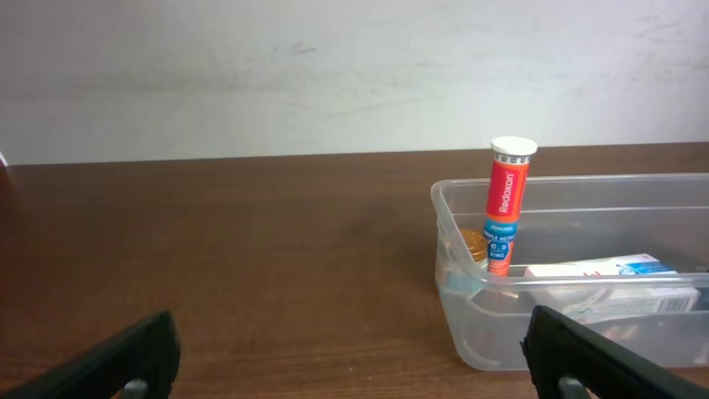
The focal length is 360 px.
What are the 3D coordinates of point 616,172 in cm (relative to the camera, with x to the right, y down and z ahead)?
(40.2, -4.3, 55.0)

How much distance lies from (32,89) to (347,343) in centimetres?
63.5

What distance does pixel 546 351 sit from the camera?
8.6 centimetres

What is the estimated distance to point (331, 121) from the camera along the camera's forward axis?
60.4cm

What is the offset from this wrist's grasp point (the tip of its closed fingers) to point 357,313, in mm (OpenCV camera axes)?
(2, 67, 225)

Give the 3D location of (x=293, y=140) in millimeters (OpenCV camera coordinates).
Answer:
(-108, -103, 617)

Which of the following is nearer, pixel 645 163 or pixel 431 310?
pixel 431 310

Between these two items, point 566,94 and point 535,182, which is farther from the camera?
point 566,94

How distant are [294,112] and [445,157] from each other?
26.4 centimetres

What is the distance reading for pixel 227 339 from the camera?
0.296 metres

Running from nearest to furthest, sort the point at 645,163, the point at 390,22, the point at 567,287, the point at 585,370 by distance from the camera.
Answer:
the point at 585,370 < the point at 567,287 < the point at 390,22 < the point at 645,163

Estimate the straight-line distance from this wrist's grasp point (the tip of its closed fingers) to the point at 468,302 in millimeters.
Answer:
164

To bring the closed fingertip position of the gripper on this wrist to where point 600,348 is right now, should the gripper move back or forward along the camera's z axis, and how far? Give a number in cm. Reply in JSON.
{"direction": "back", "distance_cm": 2.6}

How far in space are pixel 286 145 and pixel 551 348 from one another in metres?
0.577

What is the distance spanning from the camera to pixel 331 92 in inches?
22.89

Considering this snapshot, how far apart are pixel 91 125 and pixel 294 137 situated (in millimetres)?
333

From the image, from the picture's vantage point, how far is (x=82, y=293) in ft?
1.133

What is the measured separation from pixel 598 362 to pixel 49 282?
1.524 ft

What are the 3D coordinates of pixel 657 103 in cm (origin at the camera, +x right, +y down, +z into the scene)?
(52.0, -16.7, 61.4)

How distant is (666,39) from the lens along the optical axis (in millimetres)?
564

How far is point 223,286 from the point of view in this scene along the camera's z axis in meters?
0.351

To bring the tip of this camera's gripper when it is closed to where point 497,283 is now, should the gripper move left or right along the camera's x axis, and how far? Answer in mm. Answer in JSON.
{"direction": "right", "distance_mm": 86}

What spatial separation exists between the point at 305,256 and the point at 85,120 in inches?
18.61

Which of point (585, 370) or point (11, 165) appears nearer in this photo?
point (585, 370)

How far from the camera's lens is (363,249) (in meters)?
0.398

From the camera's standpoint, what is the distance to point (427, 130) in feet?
2.033

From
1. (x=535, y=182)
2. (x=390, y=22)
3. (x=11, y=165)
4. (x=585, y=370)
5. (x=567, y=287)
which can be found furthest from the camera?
(x=11, y=165)
